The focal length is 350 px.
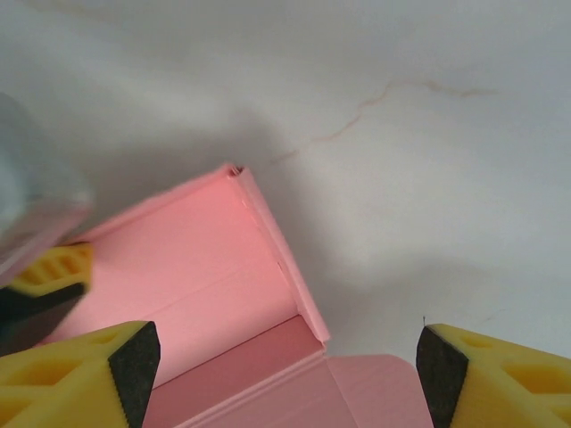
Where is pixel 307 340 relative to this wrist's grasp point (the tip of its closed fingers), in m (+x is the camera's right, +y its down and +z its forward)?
(0.013, 0.043, 0.119)

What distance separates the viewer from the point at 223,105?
0.20 metres

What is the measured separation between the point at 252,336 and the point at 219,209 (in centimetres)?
8.4

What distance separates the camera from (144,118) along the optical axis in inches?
7.64

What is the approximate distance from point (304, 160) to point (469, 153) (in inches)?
4.28

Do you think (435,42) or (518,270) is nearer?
(435,42)

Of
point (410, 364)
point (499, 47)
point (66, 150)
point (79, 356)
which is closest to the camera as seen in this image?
point (79, 356)

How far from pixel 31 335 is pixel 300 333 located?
5.45 inches

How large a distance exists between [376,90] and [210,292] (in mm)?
158

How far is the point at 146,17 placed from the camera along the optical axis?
0.19m

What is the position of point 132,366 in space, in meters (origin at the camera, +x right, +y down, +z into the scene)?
(-0.035, 0.035, 0.080)

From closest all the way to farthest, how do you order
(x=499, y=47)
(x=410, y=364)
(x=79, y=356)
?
(x=79, y=356), (x=499, y=47), (x=410, y=364)

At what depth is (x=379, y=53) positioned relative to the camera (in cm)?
20.7

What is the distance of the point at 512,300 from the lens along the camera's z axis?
24.6 centimetres

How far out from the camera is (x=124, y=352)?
7.6 cm

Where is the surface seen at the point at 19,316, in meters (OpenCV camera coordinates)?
(-0.089, 0.034, 0.116)

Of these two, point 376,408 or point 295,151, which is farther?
point 376,408

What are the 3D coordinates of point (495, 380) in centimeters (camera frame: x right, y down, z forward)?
(3.9, 3.0, 6.3)

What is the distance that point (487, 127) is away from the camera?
0.22 metres

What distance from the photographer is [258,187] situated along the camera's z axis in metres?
0.21

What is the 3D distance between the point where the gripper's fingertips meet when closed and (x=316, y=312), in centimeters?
12.0

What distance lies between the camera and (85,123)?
0.19m

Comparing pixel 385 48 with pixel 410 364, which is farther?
pixel 410 364

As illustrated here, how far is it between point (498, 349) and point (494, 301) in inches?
7.88

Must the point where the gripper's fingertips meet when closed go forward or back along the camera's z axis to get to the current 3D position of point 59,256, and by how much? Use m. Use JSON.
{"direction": "forward", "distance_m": 0.058}

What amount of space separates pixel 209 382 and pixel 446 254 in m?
0.17

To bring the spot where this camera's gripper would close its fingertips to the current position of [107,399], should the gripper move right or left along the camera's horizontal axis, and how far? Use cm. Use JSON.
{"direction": "left", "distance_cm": 3.7}
